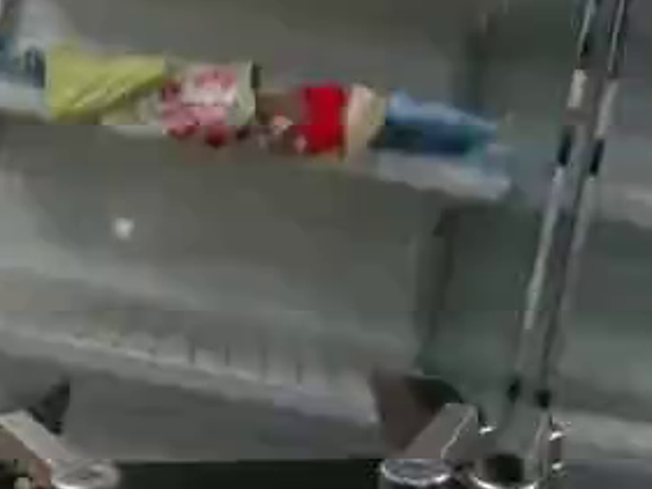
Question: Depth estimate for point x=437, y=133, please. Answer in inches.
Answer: 45.7 in

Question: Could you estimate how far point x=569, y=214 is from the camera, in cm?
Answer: 105.9 cm

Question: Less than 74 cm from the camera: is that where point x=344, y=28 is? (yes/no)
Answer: No

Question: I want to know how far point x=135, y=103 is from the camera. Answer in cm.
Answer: 109.4 cm

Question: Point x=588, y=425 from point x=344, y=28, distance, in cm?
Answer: 81.3 cm

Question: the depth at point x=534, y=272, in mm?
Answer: 1134 mm

